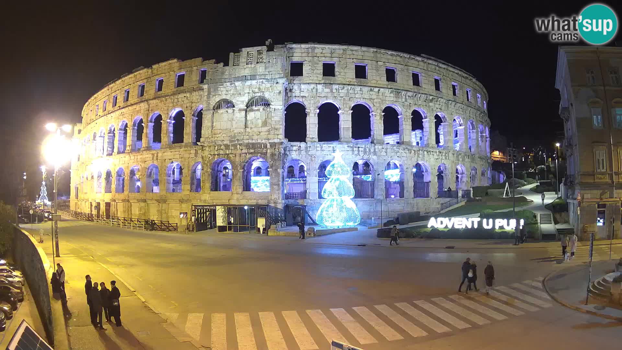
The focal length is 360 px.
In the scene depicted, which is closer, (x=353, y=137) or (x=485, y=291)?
(x=485, y=291)

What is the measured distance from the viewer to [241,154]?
36.7 m

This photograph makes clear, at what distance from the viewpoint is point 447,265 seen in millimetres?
17984

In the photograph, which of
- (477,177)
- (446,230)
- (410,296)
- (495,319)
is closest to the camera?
(495,319)

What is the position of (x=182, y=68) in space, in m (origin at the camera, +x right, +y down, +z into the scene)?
(-14.80, -12.26, 41.03)

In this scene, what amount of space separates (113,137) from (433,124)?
144ft

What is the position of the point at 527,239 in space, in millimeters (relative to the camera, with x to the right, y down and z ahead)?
(15411, 4560, 25375)

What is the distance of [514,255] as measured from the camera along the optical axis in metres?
20.9

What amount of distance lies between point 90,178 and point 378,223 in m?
45.2

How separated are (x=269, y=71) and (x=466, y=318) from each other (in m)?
30.6

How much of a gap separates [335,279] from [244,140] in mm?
23834

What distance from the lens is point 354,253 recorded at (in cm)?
2189

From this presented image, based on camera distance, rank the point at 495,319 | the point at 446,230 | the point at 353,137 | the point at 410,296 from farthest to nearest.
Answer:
the point at 353,137
the point at 446,230
the point at 410,296
the point at 495,319

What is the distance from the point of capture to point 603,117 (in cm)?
2702

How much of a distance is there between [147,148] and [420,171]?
38.1 meters

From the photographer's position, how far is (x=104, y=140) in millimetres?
52531

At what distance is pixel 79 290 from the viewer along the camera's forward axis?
14.5 m

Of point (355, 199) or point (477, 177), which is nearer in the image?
point (355, 199)

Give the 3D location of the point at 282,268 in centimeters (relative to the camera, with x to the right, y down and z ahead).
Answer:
(-141, 464, 1769)

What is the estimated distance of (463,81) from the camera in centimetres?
4547

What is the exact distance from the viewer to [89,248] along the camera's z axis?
25438 mm

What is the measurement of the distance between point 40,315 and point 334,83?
30.1m

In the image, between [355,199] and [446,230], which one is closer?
[446,230]
